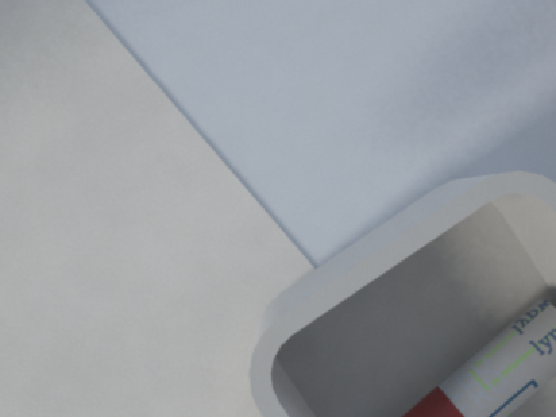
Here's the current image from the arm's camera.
Operator: Estimate, in the real 3D scene, the distance from the battery at (x=477, y=397) to the tray at (x=437, y=331). In m, please. Leave out the unit.
Robot: 0.024
Operator: What is the true 3D distance from pixel (x=390, y=259) to pixel (x=482, y=343) (m)? Leave out the unit.
Robot: 0.058
Operator: What is the true 3D distance from pixel (x=56, y=400) to pixel (x=294, y=228) (m)? Leave out the unit.
Robot: 0.086
Operator: Given 0.1 metres, is the battery at (x=477, y=397) nearer the camera than that? Yes or no?
Robot: no
Operator: Distance of the tray at (x=437, y=331) from the lens (m)? Leave out the unit.
Robot: 0.183
Operator: Quick one: depth of pixel (x=56, y=400) (m)? Leave out the unit.
Robot: 0.187
Operator: How far away from the viewer does pixel (x=482, y=343) sit (m)? Leave out the unit.
Robot: 0.183
Operator: So how far is pixel (x=460, y=185) from pixel (x=301, y=182) (m)? Leave out the unit.
Robot: 0.048
